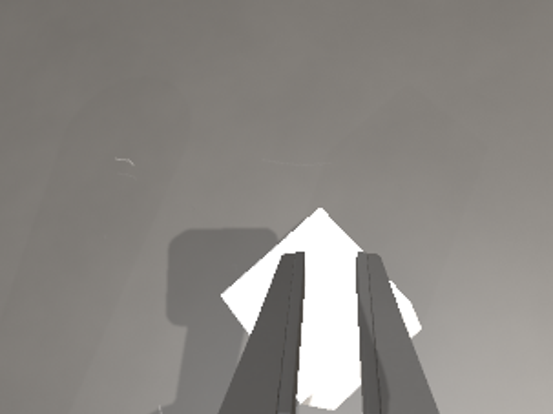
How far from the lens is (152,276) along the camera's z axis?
0.906 ft

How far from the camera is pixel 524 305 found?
214 millimetres

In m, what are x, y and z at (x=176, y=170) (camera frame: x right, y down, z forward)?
(-0.052, -0.020, 0.297)

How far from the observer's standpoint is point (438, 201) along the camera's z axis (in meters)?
0.242

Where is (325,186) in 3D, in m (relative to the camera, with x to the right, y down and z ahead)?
(0.025, -0.010, 0.264)

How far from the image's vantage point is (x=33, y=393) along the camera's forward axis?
0.893 ft

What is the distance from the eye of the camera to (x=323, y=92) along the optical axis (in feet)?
0.937

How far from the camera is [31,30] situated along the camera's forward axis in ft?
1.249

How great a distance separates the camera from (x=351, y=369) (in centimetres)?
19.3

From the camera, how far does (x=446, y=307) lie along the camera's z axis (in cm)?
22.4
